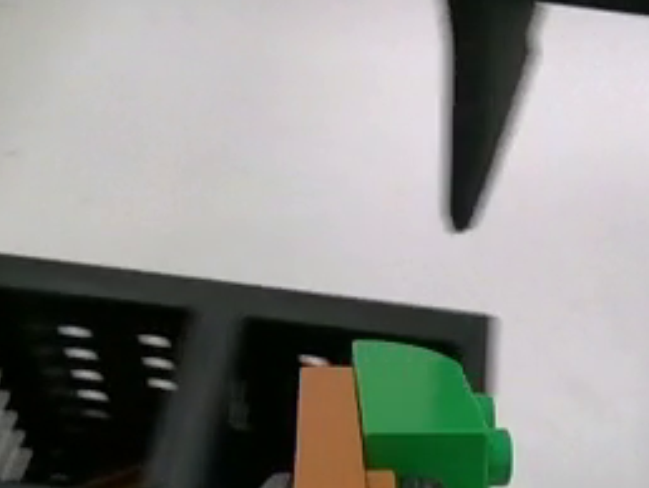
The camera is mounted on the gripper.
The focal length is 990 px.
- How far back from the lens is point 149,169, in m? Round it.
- The camera is 0.59 m from point 149,169.
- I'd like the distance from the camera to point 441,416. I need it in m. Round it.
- The camera is 0.15 m from point 441,416.
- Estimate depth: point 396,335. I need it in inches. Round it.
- Close to 13 in.
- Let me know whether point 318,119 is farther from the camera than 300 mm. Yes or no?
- yes
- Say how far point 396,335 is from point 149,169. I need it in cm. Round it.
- 29 cm or so.
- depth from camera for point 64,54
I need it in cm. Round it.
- I'd estimate 67 cm.
